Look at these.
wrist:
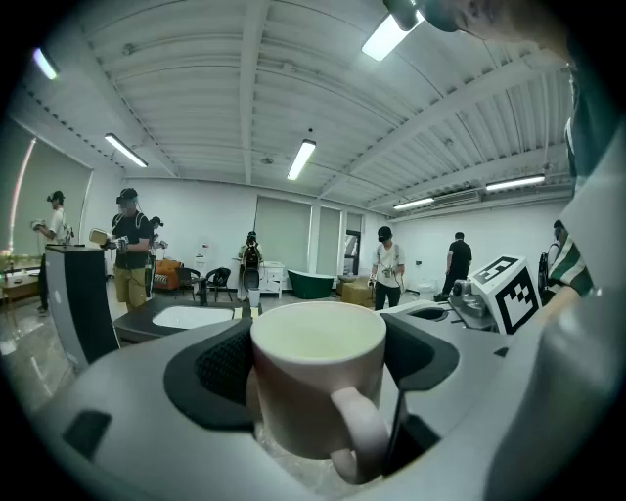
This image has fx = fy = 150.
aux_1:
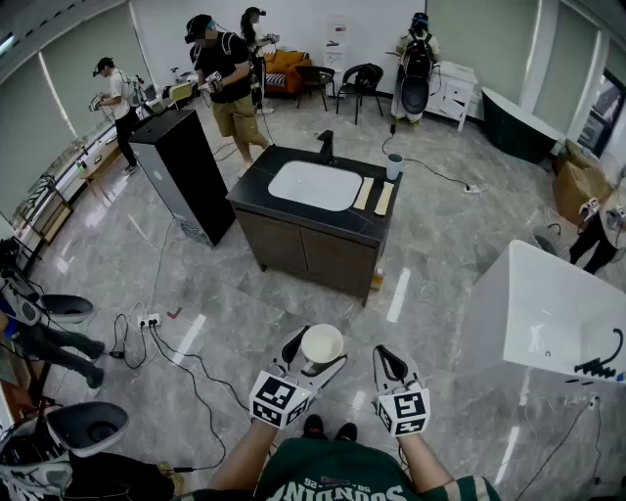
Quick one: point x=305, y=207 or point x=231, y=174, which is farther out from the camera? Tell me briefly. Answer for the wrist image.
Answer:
Of point x=231, y=174 and point x=305, y=207, the one sitting further away is point x=305, y=207.
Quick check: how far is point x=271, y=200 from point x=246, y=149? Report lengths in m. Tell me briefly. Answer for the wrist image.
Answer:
The distance separating point x=271, y=200 and point x=246, y=149 is roughly 1.9 m.
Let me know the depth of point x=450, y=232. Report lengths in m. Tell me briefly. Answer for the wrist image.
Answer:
The camera sees point x=450, y=232 at a depth of 3.4 m.
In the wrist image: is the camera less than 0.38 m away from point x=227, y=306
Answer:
no
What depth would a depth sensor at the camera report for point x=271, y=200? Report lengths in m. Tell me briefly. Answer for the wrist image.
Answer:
Point x=271, y=200 sits 3.9 m from the camera.
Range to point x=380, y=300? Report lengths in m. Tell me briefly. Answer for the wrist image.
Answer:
The range from the camera to point x=380, y=300 is 2.0 m.
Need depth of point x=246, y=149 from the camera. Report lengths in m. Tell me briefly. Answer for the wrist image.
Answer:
From where the picture was taken, point x=246, y=149 is about 2.0 m away.
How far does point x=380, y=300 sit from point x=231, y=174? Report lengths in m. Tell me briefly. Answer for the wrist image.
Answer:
Straight-line distance, point x=231, y=174 to point x=380, y=300: 4.2 m.
